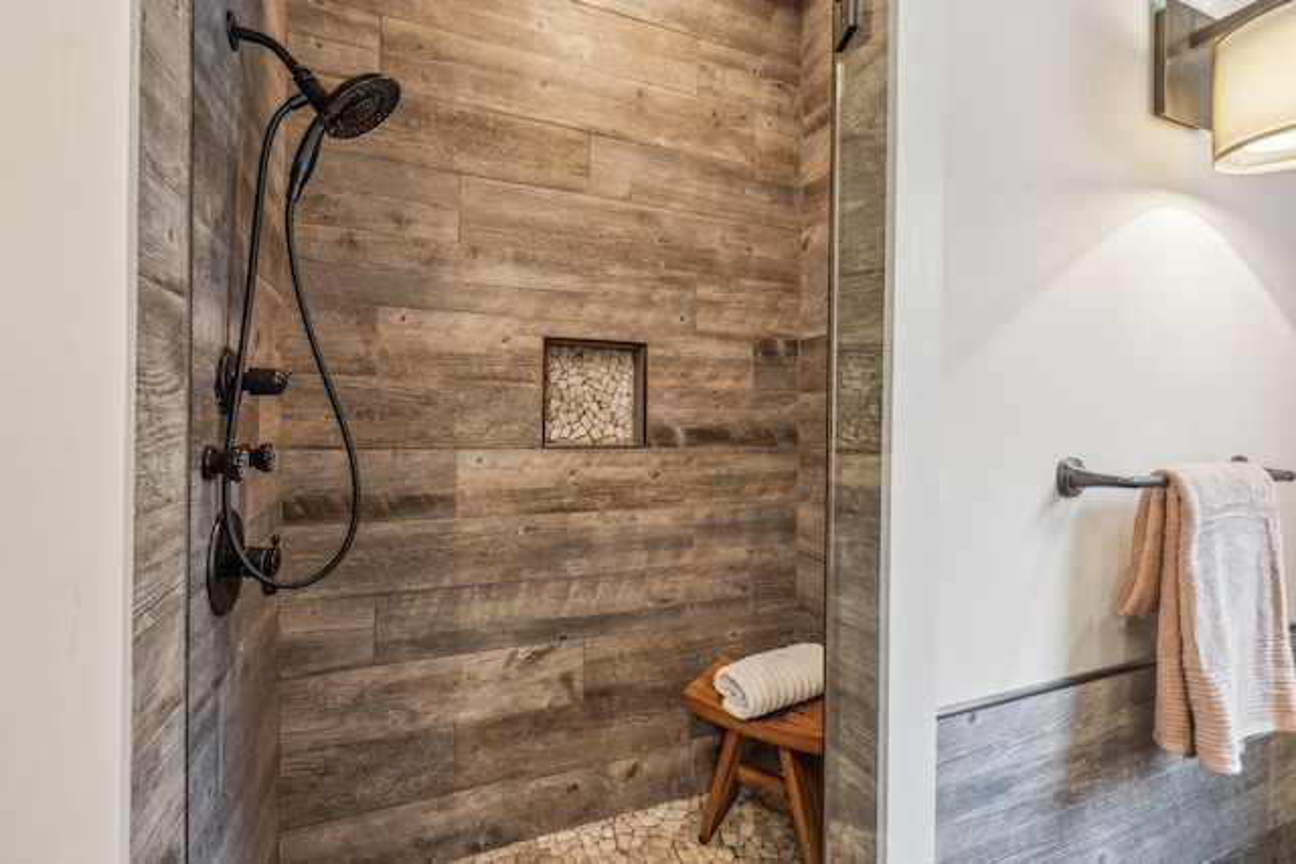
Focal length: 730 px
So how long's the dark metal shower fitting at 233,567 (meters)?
around 0.17 m

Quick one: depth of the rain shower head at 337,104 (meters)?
Looks like 1.33 m.

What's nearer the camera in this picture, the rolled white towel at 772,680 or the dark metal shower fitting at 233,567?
Looks like the dark metal shower fitting.

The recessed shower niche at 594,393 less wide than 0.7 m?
yes

